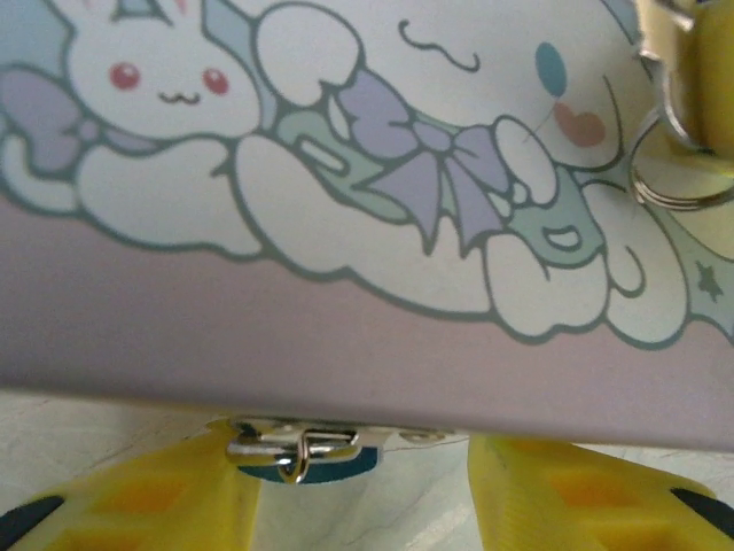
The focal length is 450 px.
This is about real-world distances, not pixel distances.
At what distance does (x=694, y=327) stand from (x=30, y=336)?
0.234ft

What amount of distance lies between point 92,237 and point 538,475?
0.220ft

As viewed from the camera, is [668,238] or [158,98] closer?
[158,98]

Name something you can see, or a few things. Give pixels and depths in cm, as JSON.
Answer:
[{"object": "tiny blue padlock", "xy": [309, 462], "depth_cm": 6.6}, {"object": "silver hasp", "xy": [294, 439], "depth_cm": 6.5}]

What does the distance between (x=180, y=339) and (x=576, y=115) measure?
0.182 ft

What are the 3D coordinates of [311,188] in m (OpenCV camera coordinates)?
(-0.004, -0.008, 0.039)

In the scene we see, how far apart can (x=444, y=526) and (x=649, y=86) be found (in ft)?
0.352

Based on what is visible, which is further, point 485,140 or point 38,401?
point 38,401

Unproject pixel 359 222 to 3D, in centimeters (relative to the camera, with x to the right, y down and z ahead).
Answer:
(0.0, -0.5, 4.0)

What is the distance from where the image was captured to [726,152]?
0.046 meters

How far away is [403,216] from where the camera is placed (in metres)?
0.042

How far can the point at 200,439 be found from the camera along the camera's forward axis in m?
0.082

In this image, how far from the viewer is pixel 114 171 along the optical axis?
32 mm

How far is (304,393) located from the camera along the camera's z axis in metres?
0.035

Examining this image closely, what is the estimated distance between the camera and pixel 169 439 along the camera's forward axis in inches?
3.71

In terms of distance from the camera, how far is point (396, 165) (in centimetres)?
4.3

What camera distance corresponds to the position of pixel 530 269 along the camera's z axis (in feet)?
0.156

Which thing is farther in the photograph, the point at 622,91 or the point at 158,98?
the point at 622,91
